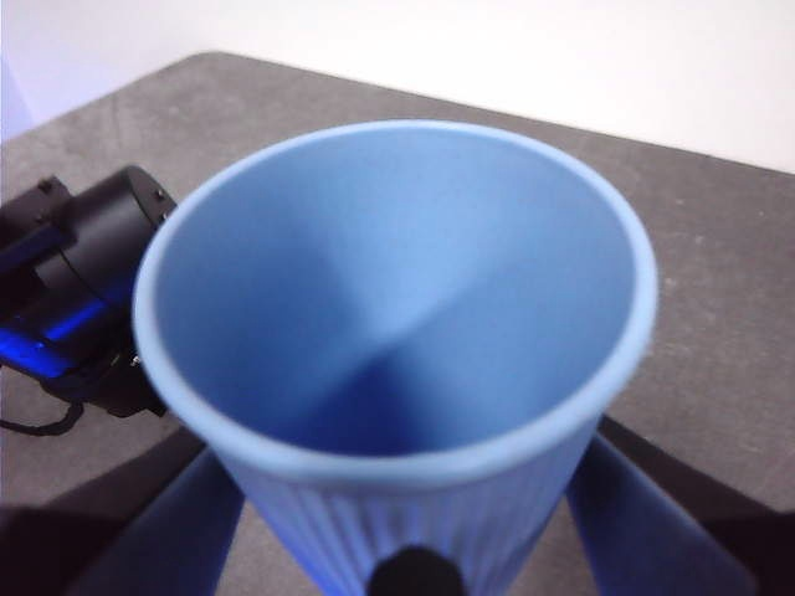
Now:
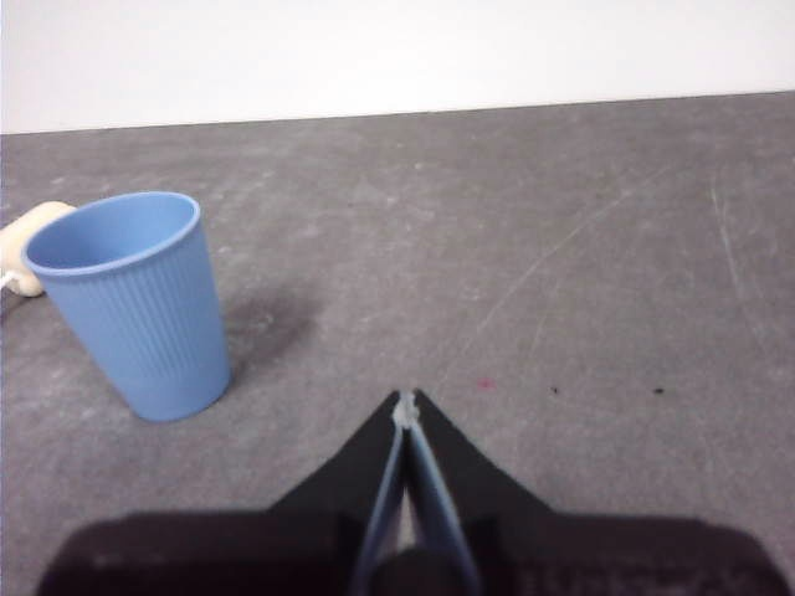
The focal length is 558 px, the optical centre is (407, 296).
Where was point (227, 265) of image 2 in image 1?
hidden
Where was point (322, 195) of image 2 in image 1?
hidden
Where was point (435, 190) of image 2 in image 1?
[717, 283]
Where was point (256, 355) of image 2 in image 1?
hidden
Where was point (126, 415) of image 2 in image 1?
hidden
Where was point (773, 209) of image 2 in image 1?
out of view
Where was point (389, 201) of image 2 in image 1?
[668, 284]
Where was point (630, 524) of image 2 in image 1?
on the gripper
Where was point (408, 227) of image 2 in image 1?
[688, 328]
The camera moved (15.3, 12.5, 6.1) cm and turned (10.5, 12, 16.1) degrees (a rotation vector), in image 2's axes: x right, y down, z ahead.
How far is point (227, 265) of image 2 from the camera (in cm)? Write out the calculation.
Match in image 1: hidden, so can't triangulate
Estimated depth ≈ 44.7 cm
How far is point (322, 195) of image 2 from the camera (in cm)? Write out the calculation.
Match in image 1: hidden, so can't triangulate
Estimated depth ≈ 54.3 cm
